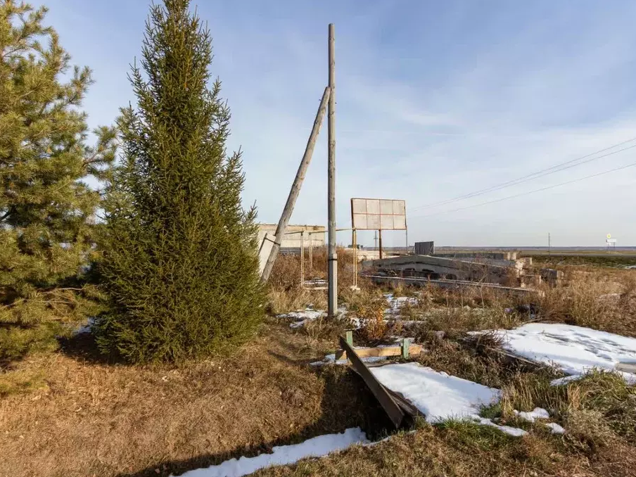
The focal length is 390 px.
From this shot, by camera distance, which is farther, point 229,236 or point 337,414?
point 229,236

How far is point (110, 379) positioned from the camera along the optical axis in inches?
213

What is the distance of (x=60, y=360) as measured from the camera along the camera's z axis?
5711 mm

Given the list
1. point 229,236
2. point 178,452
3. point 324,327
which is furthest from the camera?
point 324,327

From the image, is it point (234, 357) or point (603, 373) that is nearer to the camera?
point (603, 373)

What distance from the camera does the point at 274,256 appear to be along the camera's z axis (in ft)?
29.9

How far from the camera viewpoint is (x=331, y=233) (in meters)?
8.70

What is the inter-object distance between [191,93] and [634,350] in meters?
7.98

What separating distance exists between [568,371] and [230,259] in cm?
484

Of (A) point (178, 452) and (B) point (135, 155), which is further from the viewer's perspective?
(B) point (135, 155)

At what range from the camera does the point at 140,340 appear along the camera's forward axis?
5270 mm

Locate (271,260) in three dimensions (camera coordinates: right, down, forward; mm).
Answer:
(-1109, 524, 9109)

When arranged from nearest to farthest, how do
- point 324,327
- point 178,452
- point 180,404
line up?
point 178,452 < point 180,404 < point 324,327

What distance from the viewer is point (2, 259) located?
430 centimetres

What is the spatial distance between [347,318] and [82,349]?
16.2 feet

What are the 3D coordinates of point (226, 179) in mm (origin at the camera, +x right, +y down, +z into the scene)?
(-1445, -934, 6057)

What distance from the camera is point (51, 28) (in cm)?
511

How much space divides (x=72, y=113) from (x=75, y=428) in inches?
161

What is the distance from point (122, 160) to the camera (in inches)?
215

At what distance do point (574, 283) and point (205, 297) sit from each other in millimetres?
8987

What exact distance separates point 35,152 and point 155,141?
4.75 feet

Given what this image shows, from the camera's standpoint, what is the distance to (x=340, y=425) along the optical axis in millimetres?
4811

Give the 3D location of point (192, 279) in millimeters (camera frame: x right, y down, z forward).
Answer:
(-1765, 578, 5410)
